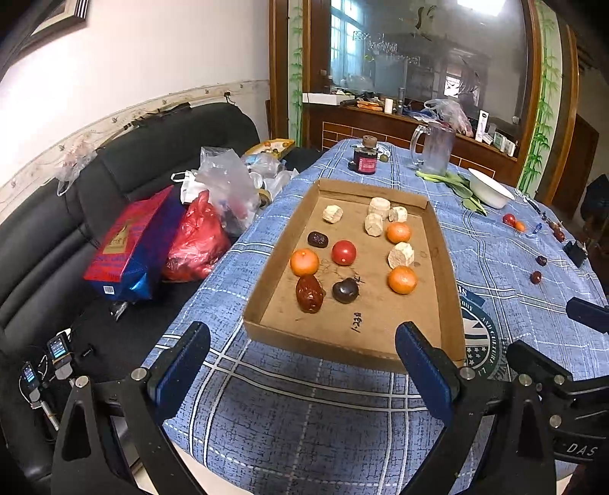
i need the depth for the sofa at pixel column 126, row 160
Measure in m. Tell me briefly. -> Close to 0.684 m.
Let me know how far beyond the spot at pixel column 194, row 360 the spot at pixel column 440, row 429 sits along the viewing direction. Measure in m. Tell me briefly. -> Around 0.051 m, I think.
what is distance of the spot at pixel column 145, row 342 to the camera
Measure in m. Tell me briefly. -> It's roughly 0.513 m from the lens.
The spot at pixel column 169, row 242 to the sofa at pixel column 126, row 160, how far (m)? Tell me briefly. -> That's roughly 0.482 m.
I'd like to know which is nearer the camera: the spot at pixel column 477, row 367 or the spot at pixel column 434, row 262. Tell me briefly. -> It's the spot at pixel column 477, row 367.
how much deeper in the frame is the spot at pixel column 421, row 104 than the spot at pixel column 169, row 242
Measure in m. Tell me briefly. -> The spot at pixel column 421, row 104 sits 0.379 m further back.
If you stretched a string from the spot at pixel column 477, row 367 straight to the spot at pixel column 440, row 429, how long would it be (m)? Tell me briefly. -> Straight line: 0.084 m.
